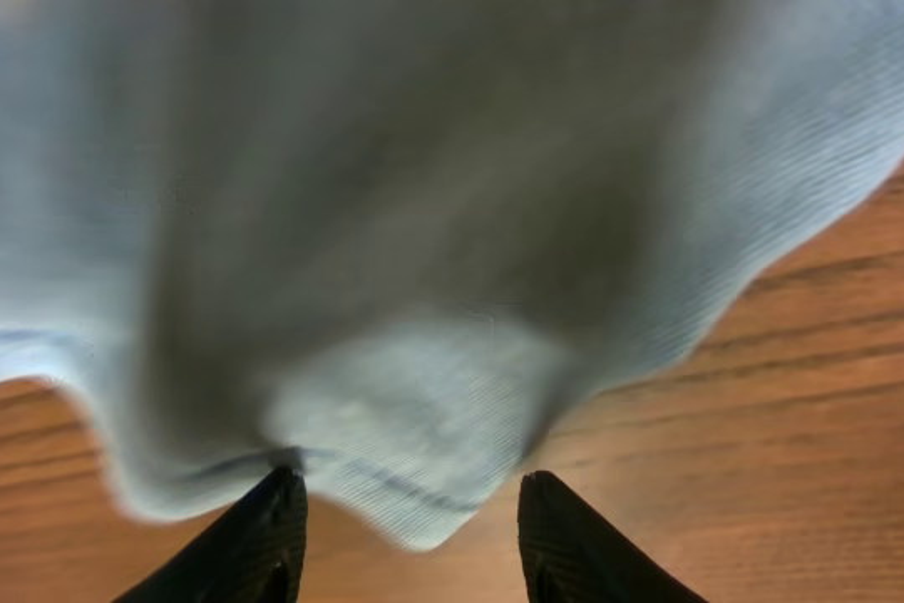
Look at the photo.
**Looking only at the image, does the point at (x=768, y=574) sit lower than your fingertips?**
yes

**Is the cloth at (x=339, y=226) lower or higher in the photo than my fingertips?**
higher

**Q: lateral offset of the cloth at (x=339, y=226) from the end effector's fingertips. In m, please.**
0.010 to the left

